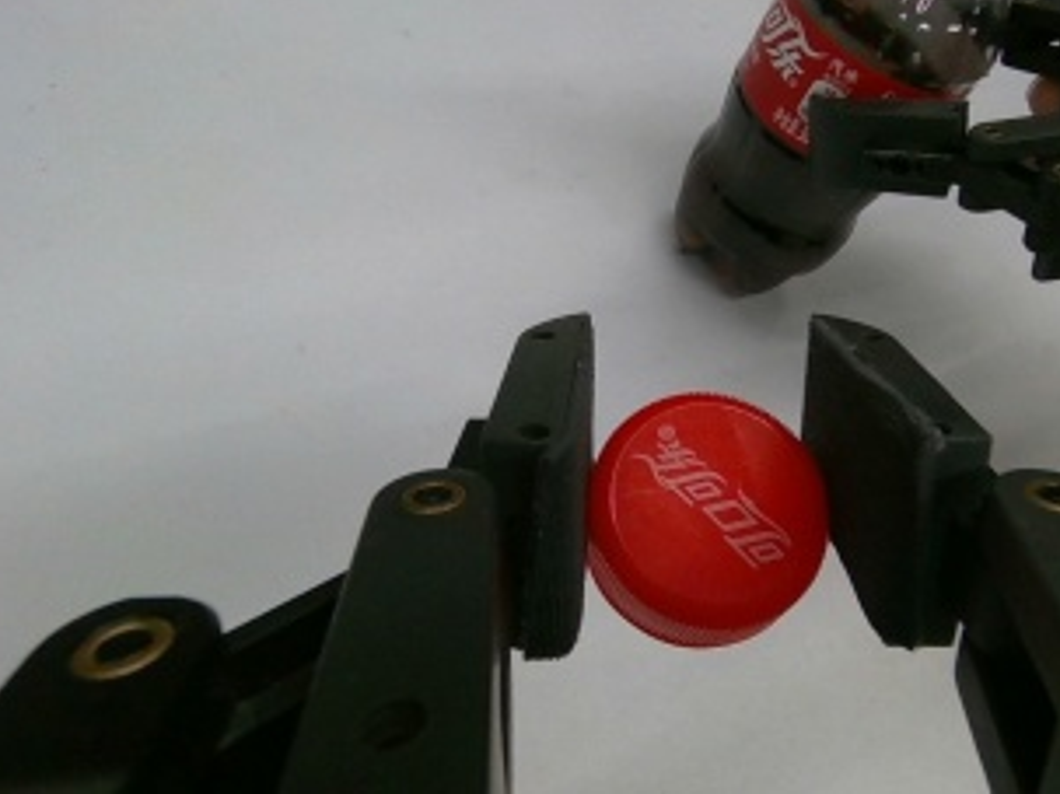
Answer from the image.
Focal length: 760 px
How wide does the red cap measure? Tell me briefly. 1.1 inches, roughly.
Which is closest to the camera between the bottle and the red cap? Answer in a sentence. The red cap is closest.
